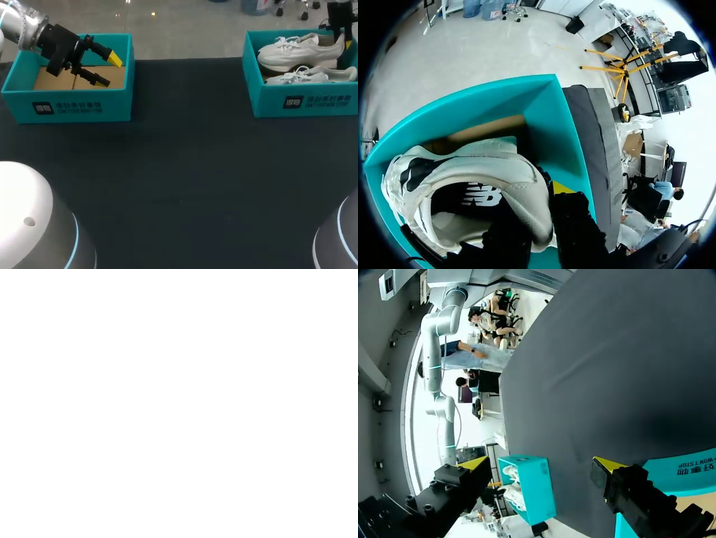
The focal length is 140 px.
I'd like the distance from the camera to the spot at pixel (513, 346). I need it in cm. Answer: 304.0 cm.
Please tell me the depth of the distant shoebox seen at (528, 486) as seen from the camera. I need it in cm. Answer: 49.4 cm.
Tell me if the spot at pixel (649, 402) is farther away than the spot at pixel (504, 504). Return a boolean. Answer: False
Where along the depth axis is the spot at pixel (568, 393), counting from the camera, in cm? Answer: 45.1 cm.
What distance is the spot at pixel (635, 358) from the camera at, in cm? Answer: 24.5 cm.
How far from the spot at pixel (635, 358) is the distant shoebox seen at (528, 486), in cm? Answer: 55.4 cm.
